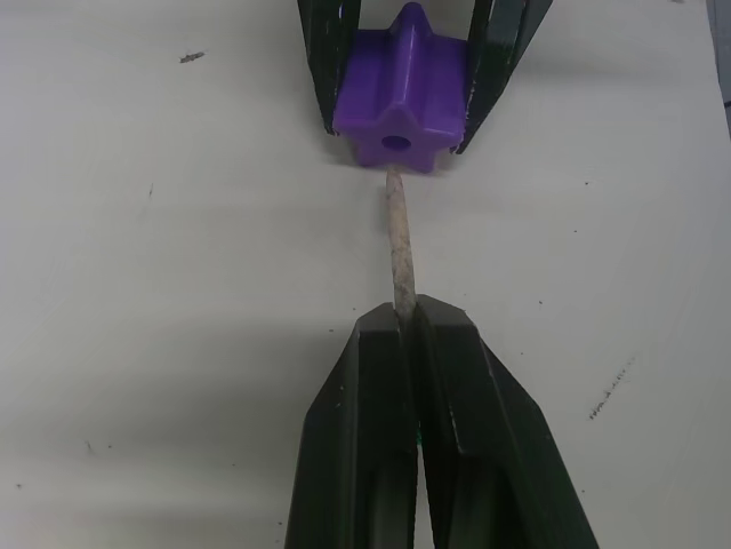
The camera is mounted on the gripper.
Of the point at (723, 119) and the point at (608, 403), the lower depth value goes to the point at (608, 403).
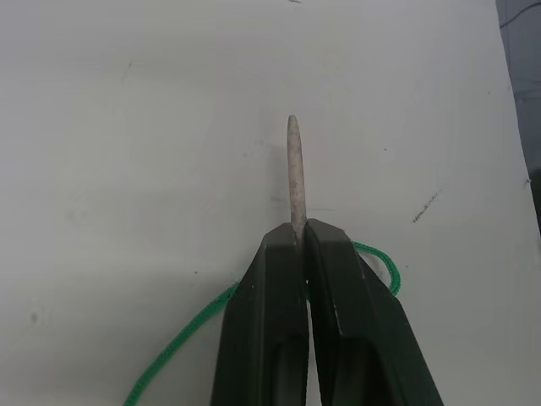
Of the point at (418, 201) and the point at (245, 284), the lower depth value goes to the point at (245, 284).
